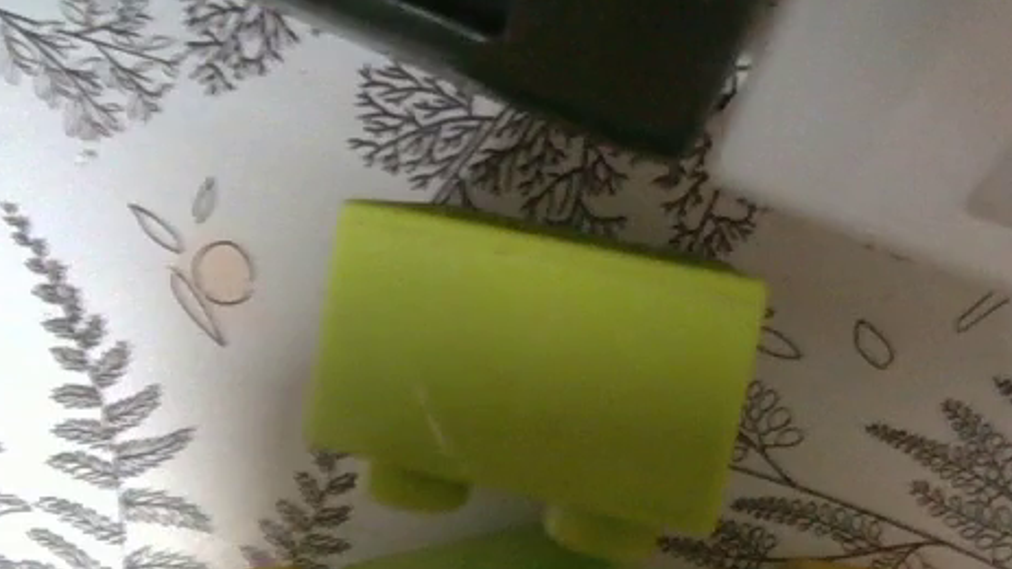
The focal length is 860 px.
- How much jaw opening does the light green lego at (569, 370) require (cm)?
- 1.9 centimeters
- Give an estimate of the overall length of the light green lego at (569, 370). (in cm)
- 3.1 centimeters
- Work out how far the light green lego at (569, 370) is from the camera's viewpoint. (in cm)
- 6.2 centimeters
